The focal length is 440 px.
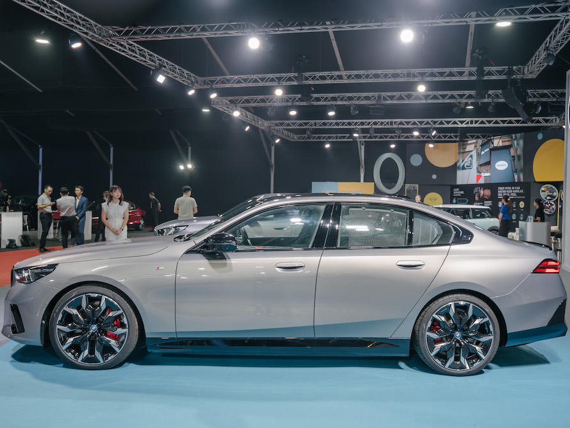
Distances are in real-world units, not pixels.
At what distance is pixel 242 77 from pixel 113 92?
4.69 m

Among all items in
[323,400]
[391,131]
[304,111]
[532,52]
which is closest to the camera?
[323,400]

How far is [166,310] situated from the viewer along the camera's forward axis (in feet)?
10.7

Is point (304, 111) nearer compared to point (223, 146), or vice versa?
point (304, 111)

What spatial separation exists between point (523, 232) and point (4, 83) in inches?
680

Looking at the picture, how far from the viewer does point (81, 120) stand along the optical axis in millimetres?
17475

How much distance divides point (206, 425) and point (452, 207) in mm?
13073

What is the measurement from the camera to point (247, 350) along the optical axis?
3241 millimetres

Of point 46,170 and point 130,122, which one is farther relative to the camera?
point 46,170

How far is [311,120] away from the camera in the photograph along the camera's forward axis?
58.7 ft

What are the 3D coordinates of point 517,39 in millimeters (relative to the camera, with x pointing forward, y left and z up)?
(10536, -5671, 4261)

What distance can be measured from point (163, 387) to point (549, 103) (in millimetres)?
15055

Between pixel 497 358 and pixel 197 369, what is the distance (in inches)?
99.9

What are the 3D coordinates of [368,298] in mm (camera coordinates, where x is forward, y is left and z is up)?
(3204, -615, -619)

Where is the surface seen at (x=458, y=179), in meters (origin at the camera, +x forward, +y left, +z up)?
(19.86, -7.98, 1.56)

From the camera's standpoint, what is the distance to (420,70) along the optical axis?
11860mm

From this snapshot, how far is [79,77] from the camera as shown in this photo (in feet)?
48.5

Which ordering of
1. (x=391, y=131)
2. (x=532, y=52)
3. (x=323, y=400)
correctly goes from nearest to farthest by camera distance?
(x=323, y=400) < (x=532, y=52) < (x=391, y=131)

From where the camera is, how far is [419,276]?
10.5ft

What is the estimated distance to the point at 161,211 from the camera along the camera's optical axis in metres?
22.2

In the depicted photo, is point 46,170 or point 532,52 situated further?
point 46,170

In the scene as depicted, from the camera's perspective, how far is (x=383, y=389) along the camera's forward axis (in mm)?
3101

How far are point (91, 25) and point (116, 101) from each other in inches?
216
